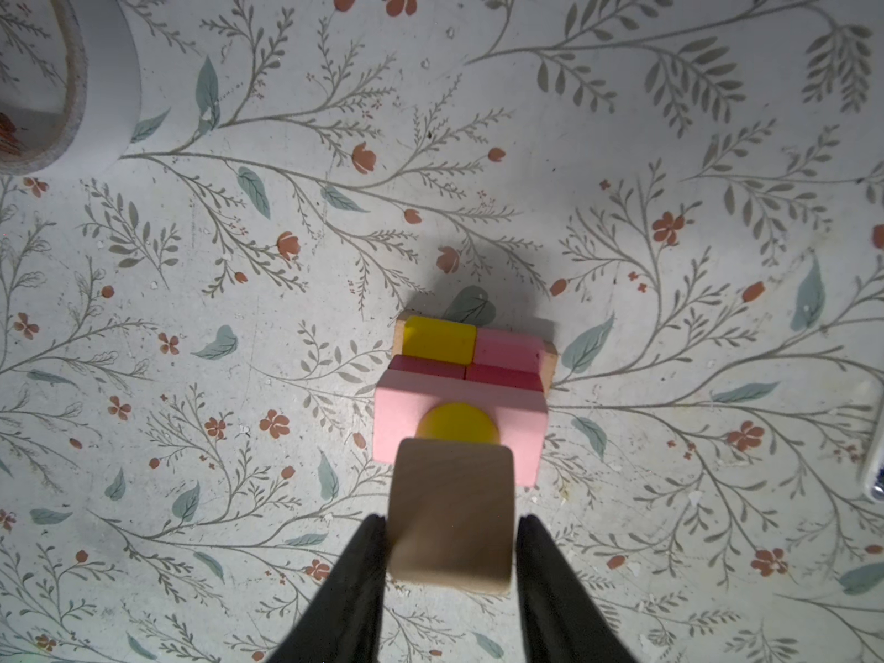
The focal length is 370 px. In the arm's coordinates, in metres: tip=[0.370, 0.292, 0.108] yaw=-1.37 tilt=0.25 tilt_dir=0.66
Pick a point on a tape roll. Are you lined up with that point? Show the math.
Tape roll: pixel (16, 141)
Where the gripper would land: (448, 535)
Error right in the image: about -0.217 m
Error up in the image: about 0.108 m
Image right, in the arm's axes = (cos(yaw), sin(yaw)) = (cos(-1.37), sin(-1.37)) = (0.199, -0.980)
Image up, in the arm's axes = (-sin(yaw), cos(yaw)) = (0.980, 0.199)
Move = error right * image right + error up * image up = -0.217 * (0.199, -0.980) + 0.108 * (0.980, 0.199) = (0.063, 0.234) m
New position = tip + move = (0.370, 0.292) + (0.063, 0.234) = (0.433, 0.526) m
Length of the move = sqrt(0.063^2 + 0.234^2) = 0.242 m
Lined up (within 0.02 m)? 0.242 >= 0.02, so no
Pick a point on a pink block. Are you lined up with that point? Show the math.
Pink block: pixel (513, 351)
Where the gripper would land: (448, 535)
Error right in the image: about 0.019 m
Error up in the image: about 0.025 m
Image right, in the arm's axes = (cos(yaw), sin(yaw)) = (cos(-1.37), sin(-1.37)) = (0.199, -0.980)
Image up, in the arm's axes = (-sin(yaw), cos(yaw)) = (0.980, 0.199)
Move = error right * image right + error up * image up = 0.019 * (0.199, -0.980) + 0.025 * (0.980, 0.199) = (0.028, -0.014) m
New position = tip + move = (0.370, 0.292) + (0.028, -0.014) = (0.398, 0.278) m
Length of the move = sqrt(0.028^2 + (-0.014)^2) = 0.031 m
Lined up (within 0.02 m)? 0.031 >= 0.02, so no
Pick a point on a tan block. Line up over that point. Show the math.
Tan block: pixel (451, 514)
Where the gripper would land: (448, 535)
Error right in the image: about 0.001 m
Error up in the image: about 0.011 m
Image right, in the arm's axes = (cos(yaw), sin(yaw)) = (cos(-1.37), sin(-1.37)) = (0.199, -0.980)
Image up, in the arm's axes = (-sin(yaw), cos(yaw)) = (0.980, 0.199)
Move = error right * image right + error up * image up = 0.001 * (0.199, -0.980) + 0.011 * (0.980, 0.199) = (0.011, 0.001) m
New position = tip + move = (0.370, 0.292) + (0.011, 0.001) = (0.381, 0.293) m
Length of the move = sqrt(0.011^2 + 0.001^2) = 0.011 m
Already lined up (within 0.02 m)? 0.011 < 0.02, so yes
